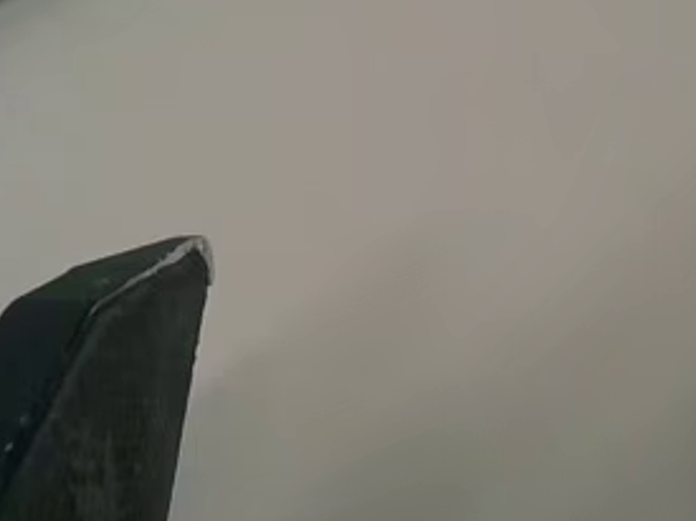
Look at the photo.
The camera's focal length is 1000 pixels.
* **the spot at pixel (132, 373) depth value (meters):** 0.084
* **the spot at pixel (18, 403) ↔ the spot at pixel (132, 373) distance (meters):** 0.015
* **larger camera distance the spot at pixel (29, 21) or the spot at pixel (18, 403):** spot at pixel (29, 21)
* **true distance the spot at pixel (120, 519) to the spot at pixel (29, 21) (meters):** 0.149
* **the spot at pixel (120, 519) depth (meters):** 0.080
